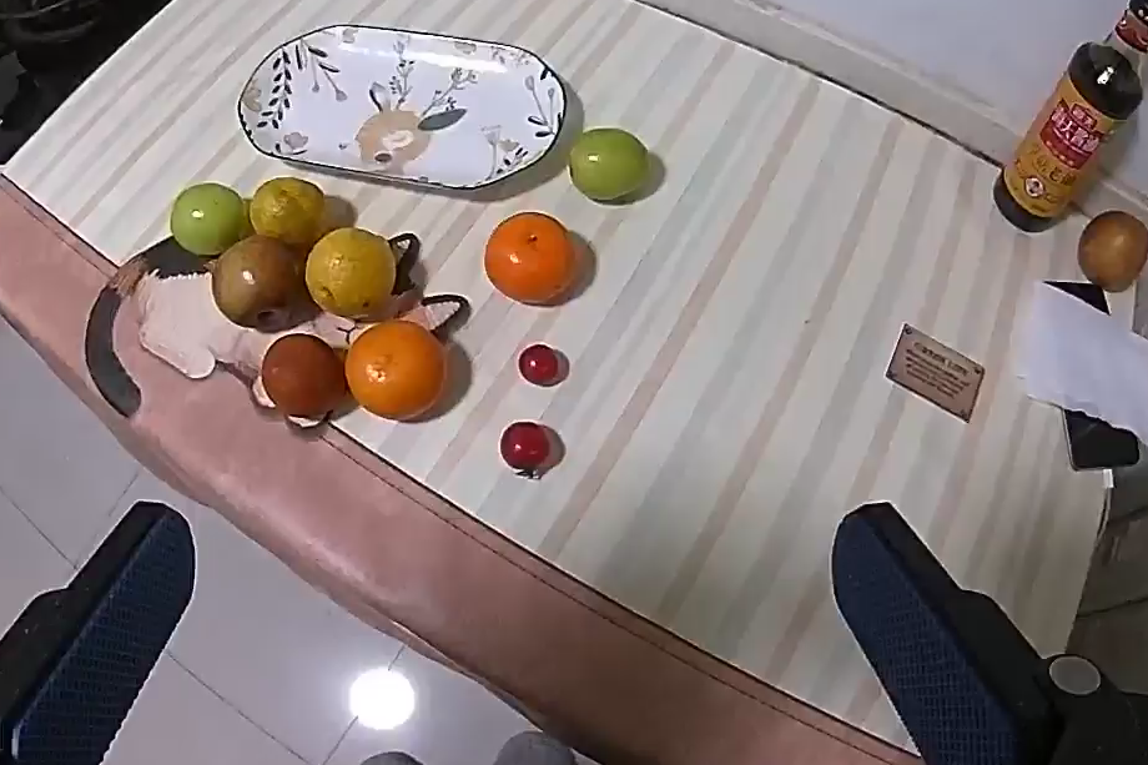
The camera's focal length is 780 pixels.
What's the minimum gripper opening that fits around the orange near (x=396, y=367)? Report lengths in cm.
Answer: 6.6
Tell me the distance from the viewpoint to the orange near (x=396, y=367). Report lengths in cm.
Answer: 47.5
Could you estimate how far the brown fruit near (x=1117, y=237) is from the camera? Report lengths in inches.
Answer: 19.1
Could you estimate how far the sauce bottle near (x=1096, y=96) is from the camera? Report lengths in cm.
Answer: 42.3
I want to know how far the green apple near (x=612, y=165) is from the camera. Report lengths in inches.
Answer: 21.6
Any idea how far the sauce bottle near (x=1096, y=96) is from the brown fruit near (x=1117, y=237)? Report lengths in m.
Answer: 0.137
